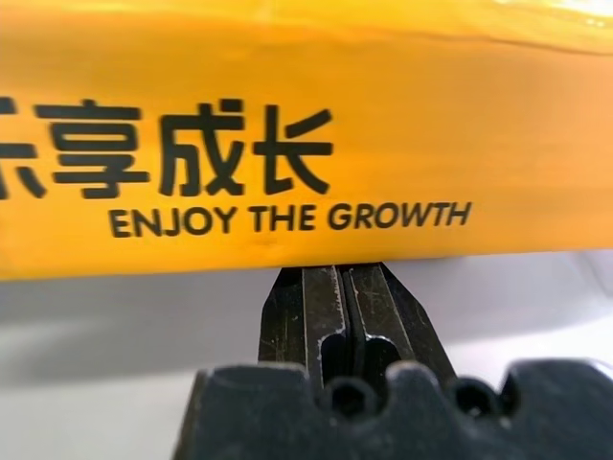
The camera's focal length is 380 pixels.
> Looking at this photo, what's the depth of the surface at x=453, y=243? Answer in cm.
It's roughly 7.5 centimeters from the lens.
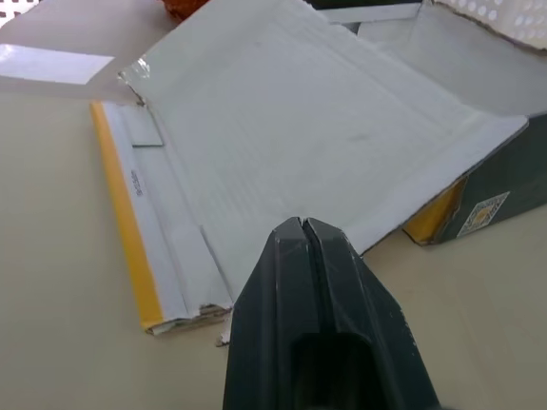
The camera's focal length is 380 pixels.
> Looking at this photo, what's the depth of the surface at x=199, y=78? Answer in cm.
It's roughly 21.3 centimeters from the lens.
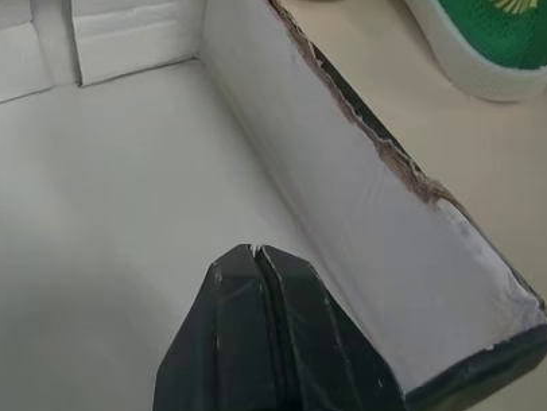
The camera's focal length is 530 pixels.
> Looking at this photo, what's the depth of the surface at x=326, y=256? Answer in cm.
It's roughly 17.1 centimeters from the lens.
